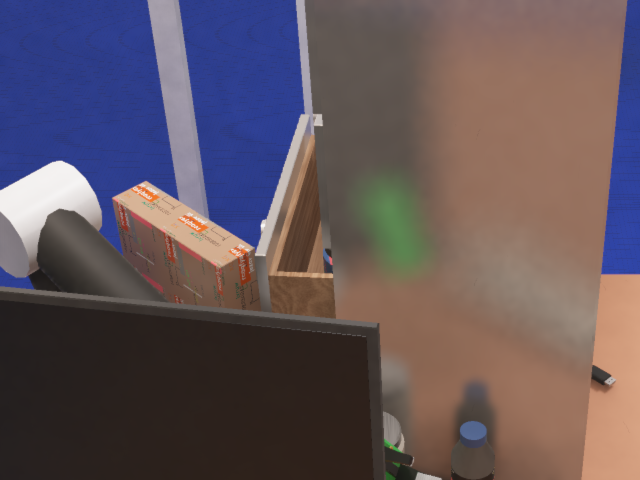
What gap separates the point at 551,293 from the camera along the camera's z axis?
1.25m

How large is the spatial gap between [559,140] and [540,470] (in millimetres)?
456

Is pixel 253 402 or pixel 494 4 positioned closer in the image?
pixel 253 402

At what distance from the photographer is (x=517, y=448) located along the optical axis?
1.39m

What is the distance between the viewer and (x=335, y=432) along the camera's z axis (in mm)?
1001

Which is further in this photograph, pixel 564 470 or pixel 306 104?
pixel 306 104

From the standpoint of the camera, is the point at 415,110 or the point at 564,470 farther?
the point at 564,470

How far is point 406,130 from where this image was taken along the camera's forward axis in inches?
45.77

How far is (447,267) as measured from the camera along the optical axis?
1.25 metres

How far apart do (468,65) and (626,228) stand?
7.846 ft

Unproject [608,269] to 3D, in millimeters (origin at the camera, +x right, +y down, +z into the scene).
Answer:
(789, 81, 3233)

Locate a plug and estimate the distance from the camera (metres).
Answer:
[602, 376], 1.571 metres

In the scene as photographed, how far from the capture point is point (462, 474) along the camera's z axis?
1.35 meters

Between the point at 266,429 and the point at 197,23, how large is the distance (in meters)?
3.83

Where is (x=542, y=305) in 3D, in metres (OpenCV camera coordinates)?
(0.238, 0.070, 1.263)

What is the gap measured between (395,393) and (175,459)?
37.3 centimetres

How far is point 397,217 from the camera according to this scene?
1.23 metres

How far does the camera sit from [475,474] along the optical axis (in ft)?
4.41
